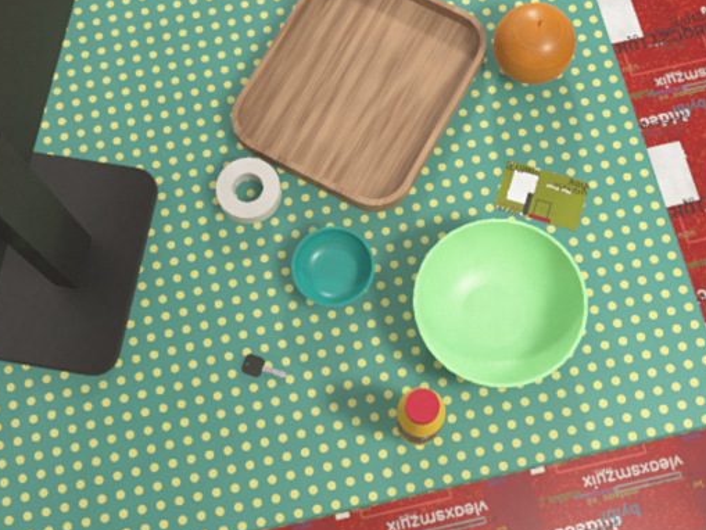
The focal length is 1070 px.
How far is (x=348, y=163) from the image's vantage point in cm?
110.5

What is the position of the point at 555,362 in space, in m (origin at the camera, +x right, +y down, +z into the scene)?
(0.188, 0.091, 1.000)

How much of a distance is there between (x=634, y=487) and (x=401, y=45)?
3.245 ft

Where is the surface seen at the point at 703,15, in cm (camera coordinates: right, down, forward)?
(66.7, -47.3, 203.7)

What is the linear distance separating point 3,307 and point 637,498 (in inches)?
45.39

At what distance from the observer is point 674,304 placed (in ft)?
3.468

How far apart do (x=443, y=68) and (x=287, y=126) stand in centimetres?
17.6

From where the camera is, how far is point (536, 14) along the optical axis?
3.495ft

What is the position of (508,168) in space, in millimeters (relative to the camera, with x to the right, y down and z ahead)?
(159, -99, 1100)

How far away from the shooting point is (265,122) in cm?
112.0

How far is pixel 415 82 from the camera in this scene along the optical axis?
1128mm

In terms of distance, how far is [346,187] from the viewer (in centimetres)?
109.7

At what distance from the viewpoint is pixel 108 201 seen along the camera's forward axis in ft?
3.586

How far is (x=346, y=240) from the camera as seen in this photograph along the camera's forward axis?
1.072 metres

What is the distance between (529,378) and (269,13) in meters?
0.483

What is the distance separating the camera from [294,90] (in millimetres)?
1129
